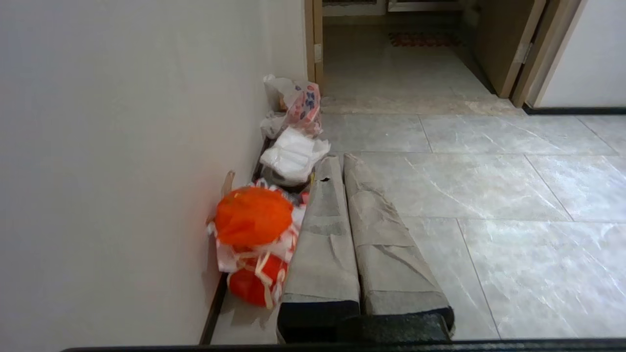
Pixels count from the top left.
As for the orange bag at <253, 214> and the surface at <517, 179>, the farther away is the surface at <517, 179>.
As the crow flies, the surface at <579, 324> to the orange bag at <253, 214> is 0.90 meters.
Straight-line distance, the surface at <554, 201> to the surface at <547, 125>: 0.62 meters.
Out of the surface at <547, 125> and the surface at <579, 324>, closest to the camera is the surface at <579, 324>.
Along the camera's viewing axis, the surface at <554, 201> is 1.19 meters out.
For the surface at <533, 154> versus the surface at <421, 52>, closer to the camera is the surface at <533, 154>.
